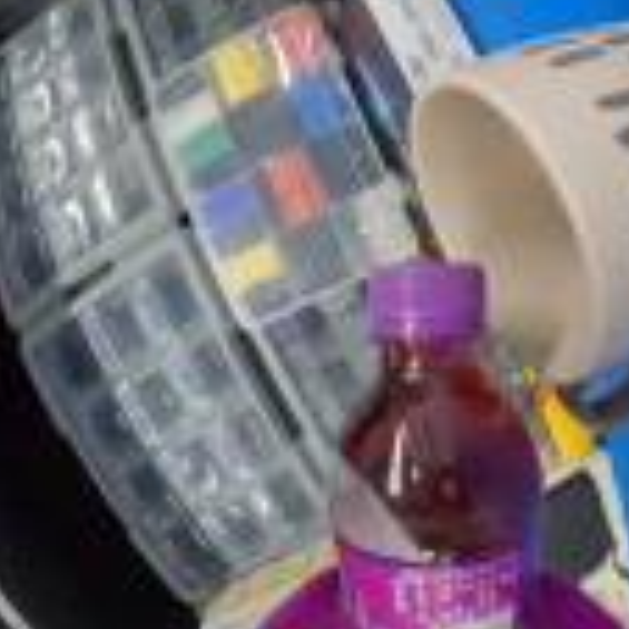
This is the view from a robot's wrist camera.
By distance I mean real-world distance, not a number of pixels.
How far do you reckon pixel (297,425) is from pixel (91,86)?
=> 33.8 centimetres
Q: distance between pixel (514,13) and pixel (97,130)?
=> 31.6 centimetres
Estimate how far from the lens pixel (108,286) is.
=> 35.7 centimetres
Please tell me the depth of pixel (242,570) as seen from the camera.
=> 38.6 centimetres
What's the distance to pixel (570,297) from the camera position?
=> 14.8 centimetres
